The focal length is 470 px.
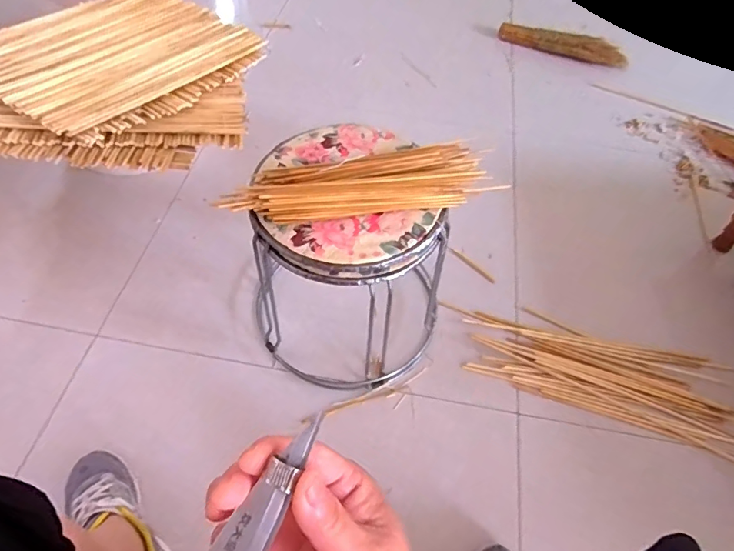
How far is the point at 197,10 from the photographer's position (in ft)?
3.825

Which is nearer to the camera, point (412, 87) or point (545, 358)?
point (545, 358)

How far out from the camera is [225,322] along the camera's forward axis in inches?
36.43

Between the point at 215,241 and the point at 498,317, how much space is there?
633 mm

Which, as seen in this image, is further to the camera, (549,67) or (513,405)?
(549,67)

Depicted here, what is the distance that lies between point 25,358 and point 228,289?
1.229 ft

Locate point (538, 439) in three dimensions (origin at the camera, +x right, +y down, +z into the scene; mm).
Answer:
(298, 285, 807)

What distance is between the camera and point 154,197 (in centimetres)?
108.1

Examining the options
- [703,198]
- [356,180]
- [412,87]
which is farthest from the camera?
[412,87]

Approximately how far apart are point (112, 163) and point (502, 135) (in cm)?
93.2

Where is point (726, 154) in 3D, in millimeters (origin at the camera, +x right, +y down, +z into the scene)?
(964, -325, 1248)

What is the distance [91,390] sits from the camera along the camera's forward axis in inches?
32.50

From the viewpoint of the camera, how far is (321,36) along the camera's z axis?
1.487 meters

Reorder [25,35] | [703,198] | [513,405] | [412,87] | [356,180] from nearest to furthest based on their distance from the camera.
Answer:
[356,180] → [513,405] → [25,35] → [703,198] → [412,87]

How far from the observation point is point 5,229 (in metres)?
1.613

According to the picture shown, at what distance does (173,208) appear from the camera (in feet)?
3.496

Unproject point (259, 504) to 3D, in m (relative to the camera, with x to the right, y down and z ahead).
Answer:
(-0.048, 0.102, 0.207)

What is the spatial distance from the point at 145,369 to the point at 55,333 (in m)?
0.181

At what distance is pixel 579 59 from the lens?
1.504 metres

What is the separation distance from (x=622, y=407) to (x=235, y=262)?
0.808 metres

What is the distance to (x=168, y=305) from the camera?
3.115 feet

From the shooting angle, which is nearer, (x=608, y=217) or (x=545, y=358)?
(x=545, y=358)

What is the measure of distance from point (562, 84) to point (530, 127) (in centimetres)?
23.4
